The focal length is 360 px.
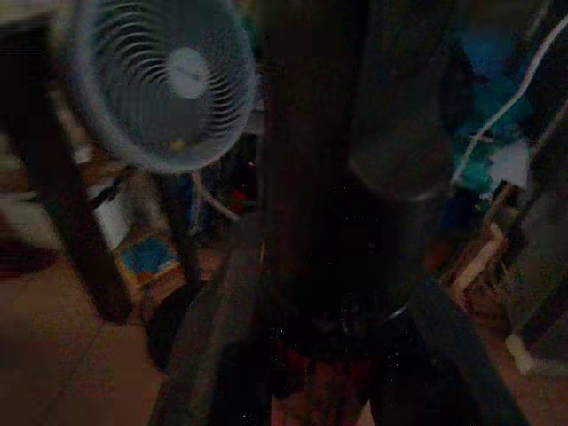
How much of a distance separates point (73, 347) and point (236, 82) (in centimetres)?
78.7

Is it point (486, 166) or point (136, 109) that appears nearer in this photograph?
point (136, 109)

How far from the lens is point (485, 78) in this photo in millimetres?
920

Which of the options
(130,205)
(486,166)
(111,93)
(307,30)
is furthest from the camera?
(130,205)

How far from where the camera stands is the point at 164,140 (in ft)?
1.435

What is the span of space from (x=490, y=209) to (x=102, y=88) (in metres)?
0.911

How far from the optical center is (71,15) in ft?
1.102

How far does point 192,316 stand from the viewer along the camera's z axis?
0.064 m

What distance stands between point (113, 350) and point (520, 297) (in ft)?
3.250

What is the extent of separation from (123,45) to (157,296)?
0.741 metres

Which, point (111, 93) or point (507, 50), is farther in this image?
point (507, 50)

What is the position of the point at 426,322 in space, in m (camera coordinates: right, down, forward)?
(0.023, 0.018, 0.060)

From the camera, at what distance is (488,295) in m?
0.964

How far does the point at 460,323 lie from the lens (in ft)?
0.201

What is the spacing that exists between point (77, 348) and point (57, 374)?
66mm

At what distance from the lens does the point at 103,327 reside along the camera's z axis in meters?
0.917

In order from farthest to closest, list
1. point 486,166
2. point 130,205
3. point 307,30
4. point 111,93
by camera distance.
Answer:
point 130,205
point 486,166
point 111,93
point 307,30

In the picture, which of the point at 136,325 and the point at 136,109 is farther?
the point at 136,325

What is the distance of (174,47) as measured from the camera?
42.3 cm

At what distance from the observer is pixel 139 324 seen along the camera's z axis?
92.8cm

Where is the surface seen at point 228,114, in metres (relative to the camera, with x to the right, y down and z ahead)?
(-0.080, -0.137, 0.494)

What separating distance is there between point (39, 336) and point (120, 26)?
0.849 meters

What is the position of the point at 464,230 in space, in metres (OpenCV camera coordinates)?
(0.470, 0.044, 0.951)
